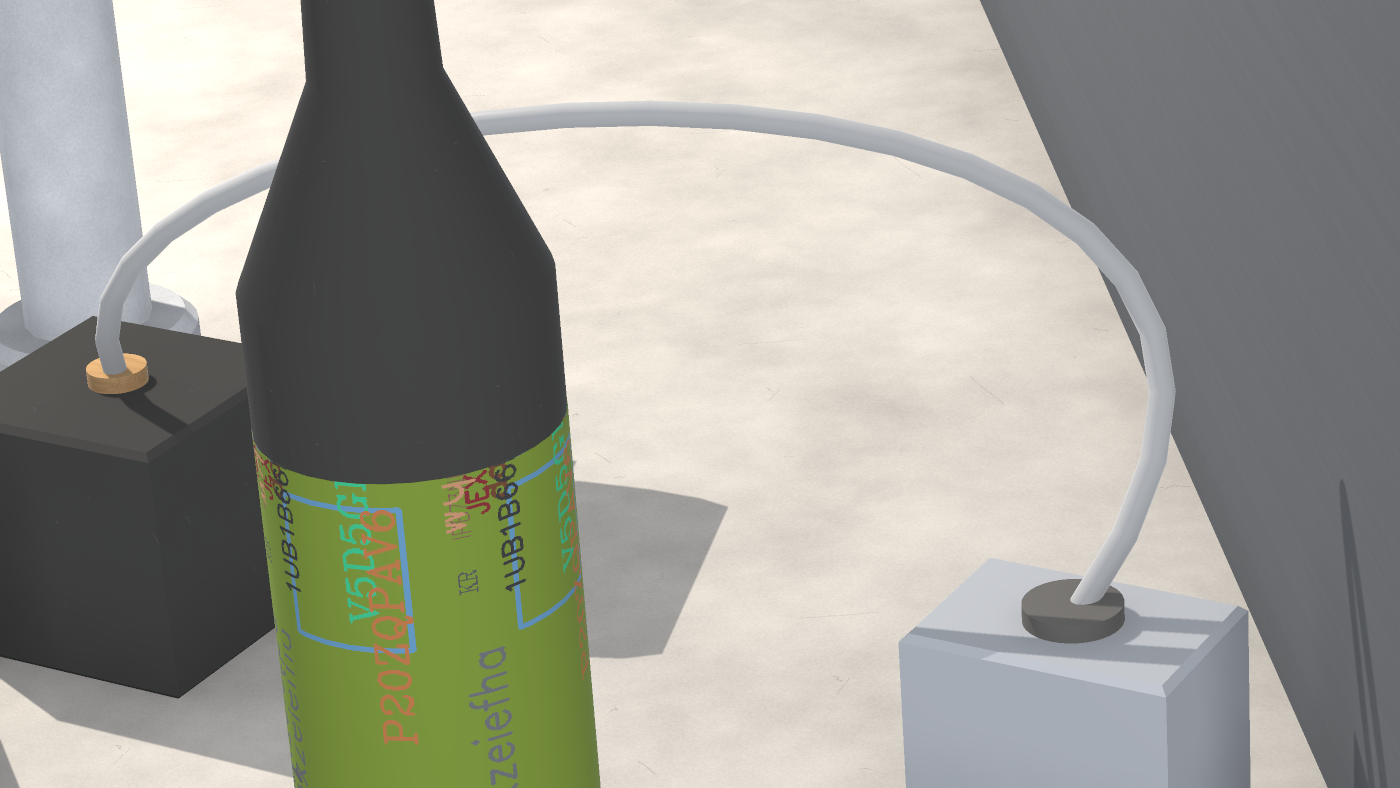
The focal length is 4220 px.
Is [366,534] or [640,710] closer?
[366,534]

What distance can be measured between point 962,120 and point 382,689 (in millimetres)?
642

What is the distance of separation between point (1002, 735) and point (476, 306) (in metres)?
0.199

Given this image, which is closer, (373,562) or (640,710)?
(373,562)

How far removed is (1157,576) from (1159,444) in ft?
0.551

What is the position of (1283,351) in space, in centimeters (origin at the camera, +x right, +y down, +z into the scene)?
(15.6, -1.1, 112.8)

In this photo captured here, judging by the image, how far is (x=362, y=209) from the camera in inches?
38.01

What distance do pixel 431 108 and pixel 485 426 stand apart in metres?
0.075

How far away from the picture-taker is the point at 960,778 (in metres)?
1.092

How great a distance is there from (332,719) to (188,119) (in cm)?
67.5

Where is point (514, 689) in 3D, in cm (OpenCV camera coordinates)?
(-4.4, 7.1, 101.0)

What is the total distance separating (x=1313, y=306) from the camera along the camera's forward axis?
108.1 cm

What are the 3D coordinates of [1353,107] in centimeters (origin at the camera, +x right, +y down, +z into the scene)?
(15.6, -6.8, 100.9)

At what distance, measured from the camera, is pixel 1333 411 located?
42.02 inches

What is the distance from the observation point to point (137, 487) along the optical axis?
1184 mm

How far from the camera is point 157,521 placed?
46.69 inches

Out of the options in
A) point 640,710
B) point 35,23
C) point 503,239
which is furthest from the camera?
point 35,23

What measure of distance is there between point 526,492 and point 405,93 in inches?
3.94

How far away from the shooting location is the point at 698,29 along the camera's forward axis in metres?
1.711

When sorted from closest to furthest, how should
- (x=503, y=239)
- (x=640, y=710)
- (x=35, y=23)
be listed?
(x=503, y=239) < (x=640, y=710) < (x=35, y=23)

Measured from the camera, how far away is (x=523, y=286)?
981 mm

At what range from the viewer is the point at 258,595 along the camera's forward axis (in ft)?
4.052
